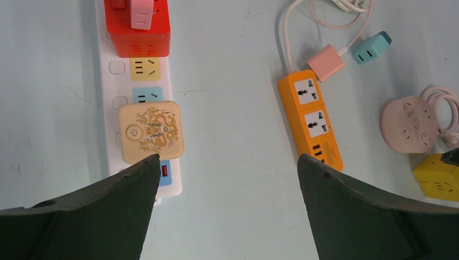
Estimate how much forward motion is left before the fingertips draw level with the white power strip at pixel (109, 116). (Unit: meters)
~0.100 m.
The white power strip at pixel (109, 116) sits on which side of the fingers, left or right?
Left.
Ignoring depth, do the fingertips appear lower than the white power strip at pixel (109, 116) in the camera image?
Yes.
